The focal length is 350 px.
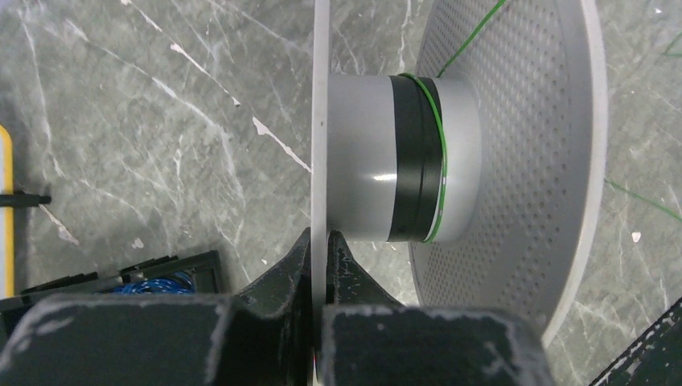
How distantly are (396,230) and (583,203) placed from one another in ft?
0.244

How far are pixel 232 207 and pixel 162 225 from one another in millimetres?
77

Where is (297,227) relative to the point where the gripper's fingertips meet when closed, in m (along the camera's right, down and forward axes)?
(-0.037, 0.015, 0.204)

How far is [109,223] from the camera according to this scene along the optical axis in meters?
0.362

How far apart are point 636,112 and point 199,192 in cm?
44.2

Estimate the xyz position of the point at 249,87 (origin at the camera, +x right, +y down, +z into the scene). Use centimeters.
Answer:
(-9.2, -10.9, 35.1)

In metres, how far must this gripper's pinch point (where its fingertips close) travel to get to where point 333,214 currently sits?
0.011

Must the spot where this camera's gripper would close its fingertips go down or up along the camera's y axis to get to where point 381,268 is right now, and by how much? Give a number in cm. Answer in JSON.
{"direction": "down", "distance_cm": 5.6}

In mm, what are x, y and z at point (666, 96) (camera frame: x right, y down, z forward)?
(316, -95, 333)

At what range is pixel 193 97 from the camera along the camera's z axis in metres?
0.354

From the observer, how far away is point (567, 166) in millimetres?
95

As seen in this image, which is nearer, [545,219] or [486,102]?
[545,219]

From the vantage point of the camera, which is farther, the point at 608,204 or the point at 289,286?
the point at 608,204

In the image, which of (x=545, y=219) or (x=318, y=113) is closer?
(x=318, y=113)

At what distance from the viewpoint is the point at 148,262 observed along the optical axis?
311 millimetres

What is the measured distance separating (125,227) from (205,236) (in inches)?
3.43

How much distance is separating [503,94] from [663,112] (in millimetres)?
331

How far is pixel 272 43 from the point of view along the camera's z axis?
0.349m

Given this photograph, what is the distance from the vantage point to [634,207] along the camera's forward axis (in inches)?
13.29

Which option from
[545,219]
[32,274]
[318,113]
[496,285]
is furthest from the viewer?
[32,274]

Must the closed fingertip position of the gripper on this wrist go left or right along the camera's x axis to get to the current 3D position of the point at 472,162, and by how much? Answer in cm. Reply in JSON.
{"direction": "right", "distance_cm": 5.9}

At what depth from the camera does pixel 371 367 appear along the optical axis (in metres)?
0.031

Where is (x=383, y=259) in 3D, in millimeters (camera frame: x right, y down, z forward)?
(43, 65, 351)

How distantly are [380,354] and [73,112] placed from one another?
1.462 ft

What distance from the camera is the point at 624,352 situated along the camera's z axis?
0.343m

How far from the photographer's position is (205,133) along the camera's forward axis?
0.355 meters

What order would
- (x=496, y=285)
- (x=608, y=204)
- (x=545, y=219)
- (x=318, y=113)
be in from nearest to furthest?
1. (x=318, y=113)
2. (x=545, y=219)
3. (x=496, y=285)
4. (x=608, y=204)
